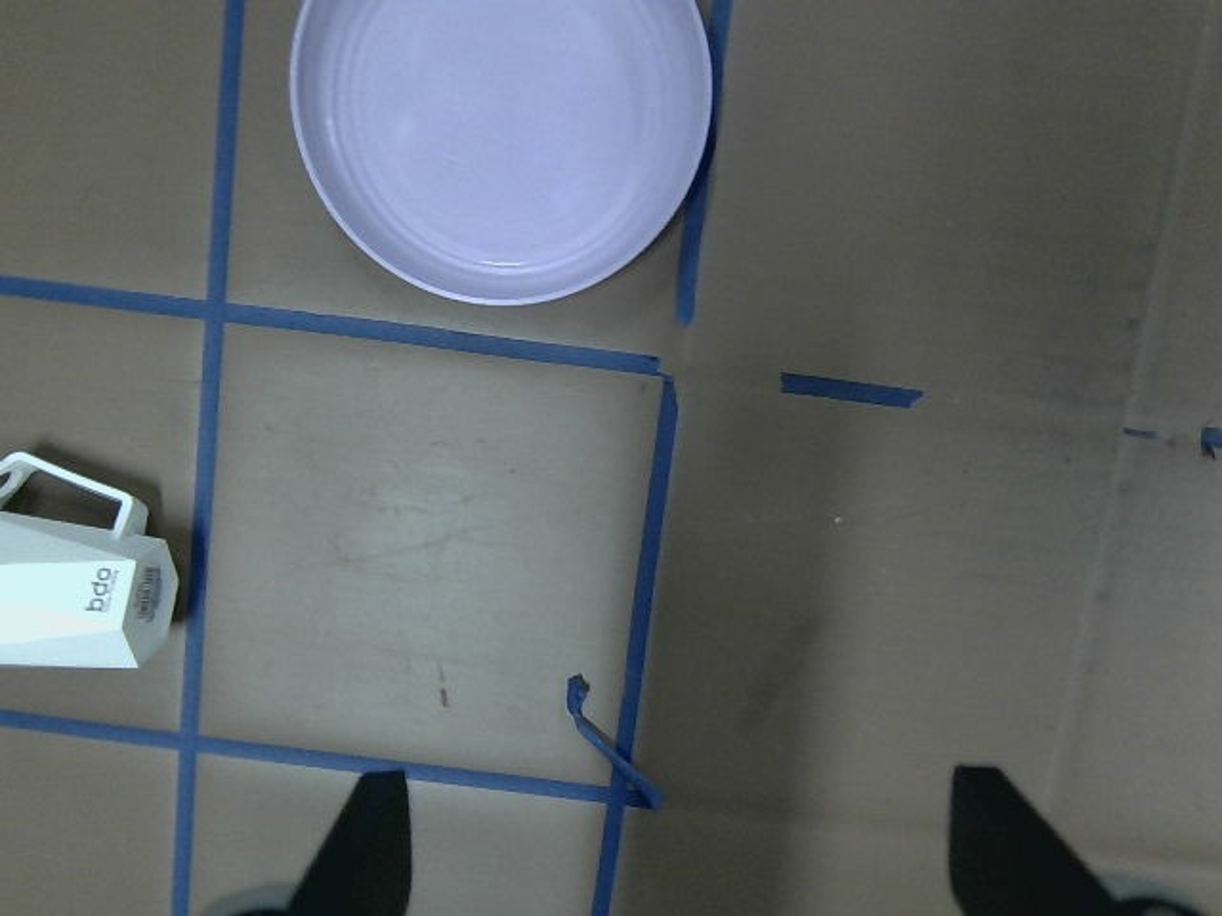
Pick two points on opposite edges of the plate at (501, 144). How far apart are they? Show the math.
Real span ~ 19.2 cm
Edge pixels: (300, 152), (703, 152)
Span in the image = 703 - 300 = 403 px
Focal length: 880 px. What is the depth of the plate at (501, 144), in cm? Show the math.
Depth = focal length * real span / span in the image = 880 * 19.2 / 403 = 41.9 cm
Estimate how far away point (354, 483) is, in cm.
47.1
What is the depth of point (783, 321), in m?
0.457
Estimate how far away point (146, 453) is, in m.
0.469
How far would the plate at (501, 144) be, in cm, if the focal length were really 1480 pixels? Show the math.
Depth = focal length * real span / span in the image = 1480 * 19.2 / 403 = 70.5 cm
